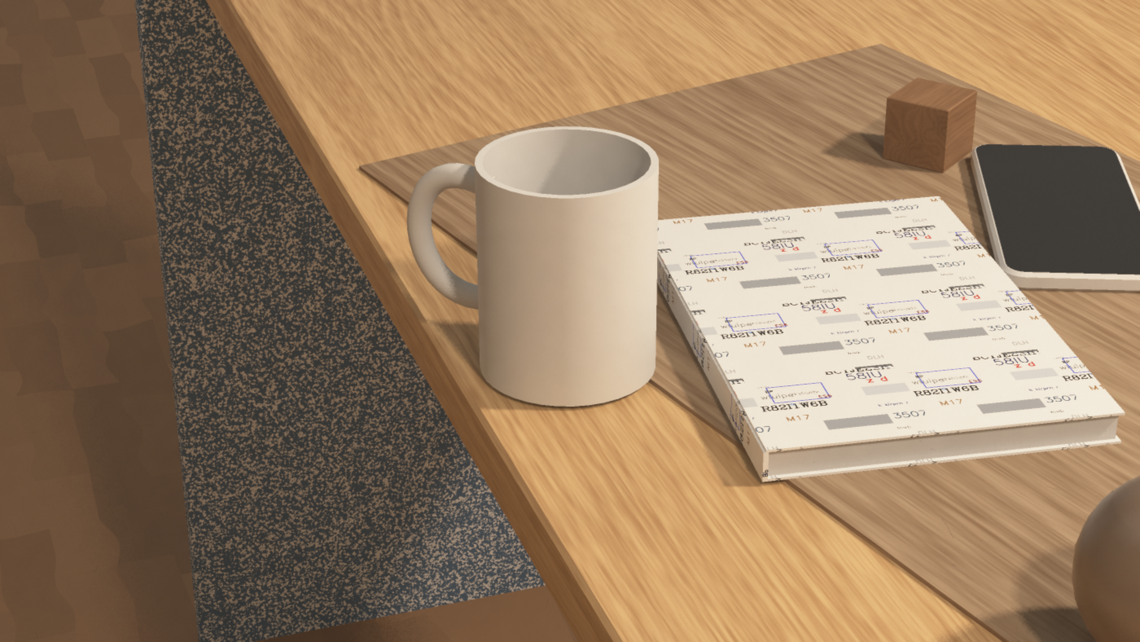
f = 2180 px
Prompt: how far between the book at (x=872, y=340) and the block at (x=929, y=125)
(Unit: inches) Answer in a sentence.
Response: The distance from the book at (x=872, y=340) to the block at (x=929, y=125) is 8.3 inches.

Prompt: distance from camera to the mug at (x=555, y=261) in inches? Answer in a sentence.
Response: The range from the camera to the mug at (x=555, y=261) is 32.3 inches.

Prompt: What's the z-distance of the phone at (x=1060, y=216) from the camera in inches? Answer in a sentence.
Response: Looking through the camera, the phone at (x=1060, y=216) is about 38.8 inches away.

Prompt: What's the depth of the block at (x=929, y=125) in this frame in inches? Answer in a sentence.
Response: The block at (x=929, y=125) is at a depth of 41.2 inches.

Prompt: The spot at pixel (x=1101, y=586) and the book at (x=872, y=340): how much farther off is the second one in inches? Answer in a sentence.
Response: How much farther the book at (x=872, y=340) is than the spot at pixel (x=1101, y=586) from the camera: 7.9 inches.

Prompt: Is the spot at pixel (x=24, y=515) more remote from the camera than the spot at pixel (x=409, y=121)? True or false?
Response: True.

Prompt: Find the distance between the spot at pixel (x=484, y=323) and the camera. (Unit: inches) Answer in a sentence.
Response: The spot at pixel (x=484, y=323) is at a depth of 33.7 inches.

